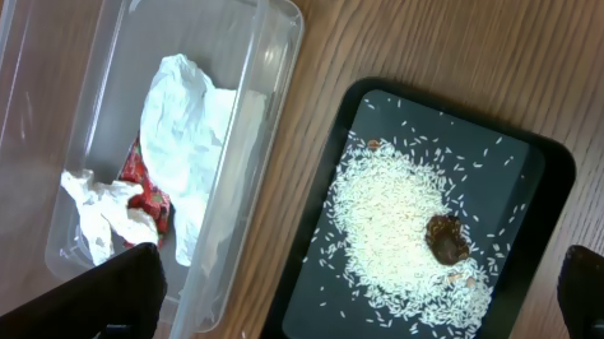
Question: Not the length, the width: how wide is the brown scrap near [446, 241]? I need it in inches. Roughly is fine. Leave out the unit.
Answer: 1

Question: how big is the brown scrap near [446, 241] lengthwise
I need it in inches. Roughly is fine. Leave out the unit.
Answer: 2

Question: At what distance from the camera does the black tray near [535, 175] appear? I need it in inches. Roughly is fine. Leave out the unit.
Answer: 14

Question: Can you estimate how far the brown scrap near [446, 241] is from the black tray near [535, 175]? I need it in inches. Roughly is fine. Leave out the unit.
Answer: 4

